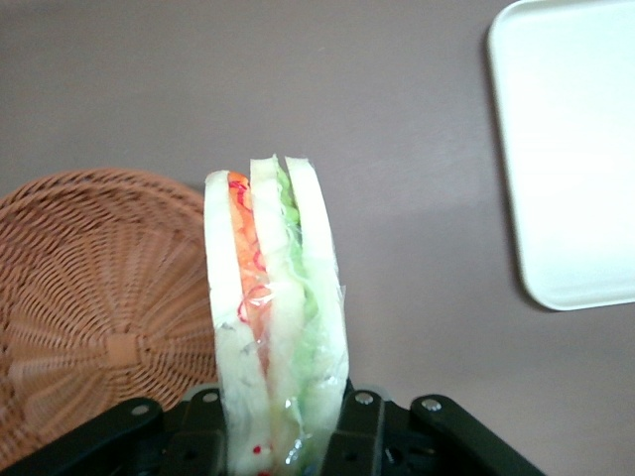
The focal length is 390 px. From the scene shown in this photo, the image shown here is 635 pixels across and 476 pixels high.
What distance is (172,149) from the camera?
1.126 ft

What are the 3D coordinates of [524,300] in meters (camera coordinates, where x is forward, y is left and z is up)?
(0.331, -0.177, -0.050)

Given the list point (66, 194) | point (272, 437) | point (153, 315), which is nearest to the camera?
point (272, 437)

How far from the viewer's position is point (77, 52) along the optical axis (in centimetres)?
34.8

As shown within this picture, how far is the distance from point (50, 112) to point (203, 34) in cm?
15.7

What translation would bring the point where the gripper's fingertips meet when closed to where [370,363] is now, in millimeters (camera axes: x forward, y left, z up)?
(171, -56, -52)

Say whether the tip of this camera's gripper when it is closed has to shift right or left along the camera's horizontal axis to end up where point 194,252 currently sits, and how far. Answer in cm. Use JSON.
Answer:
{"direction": "left", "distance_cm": 9.3}

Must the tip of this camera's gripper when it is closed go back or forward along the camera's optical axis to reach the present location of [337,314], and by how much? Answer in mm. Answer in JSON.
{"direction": "back", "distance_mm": 34}

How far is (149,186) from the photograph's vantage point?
282 mm

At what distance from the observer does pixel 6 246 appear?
30.6 cm

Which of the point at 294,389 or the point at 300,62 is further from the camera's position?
the point at 300,62

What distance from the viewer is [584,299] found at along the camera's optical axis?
1.069 ft

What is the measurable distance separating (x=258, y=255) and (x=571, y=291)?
0.305 metres

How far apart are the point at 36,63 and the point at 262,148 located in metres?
0.222

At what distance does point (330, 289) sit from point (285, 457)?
5.4cm

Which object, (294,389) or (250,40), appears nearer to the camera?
(294,389)

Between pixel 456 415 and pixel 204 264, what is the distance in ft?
0.833

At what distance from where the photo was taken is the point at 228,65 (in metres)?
0.344

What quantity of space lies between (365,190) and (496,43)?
17.1cm

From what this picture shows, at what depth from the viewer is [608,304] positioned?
0.328 meters

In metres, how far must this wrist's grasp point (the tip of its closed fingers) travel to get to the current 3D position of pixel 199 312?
0.183

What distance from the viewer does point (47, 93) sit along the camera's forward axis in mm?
348

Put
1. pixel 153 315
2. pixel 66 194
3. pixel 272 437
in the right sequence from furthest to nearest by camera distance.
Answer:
pixel 153 315
pixel 66 194
pixel 272 437

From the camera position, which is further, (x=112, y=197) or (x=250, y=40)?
(x=250, y=40)

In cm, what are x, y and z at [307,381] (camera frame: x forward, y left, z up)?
(11.3, 0.4, -4.1)

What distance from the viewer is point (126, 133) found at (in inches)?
13.57

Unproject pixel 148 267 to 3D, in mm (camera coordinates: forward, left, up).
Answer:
(325, 146, -20)
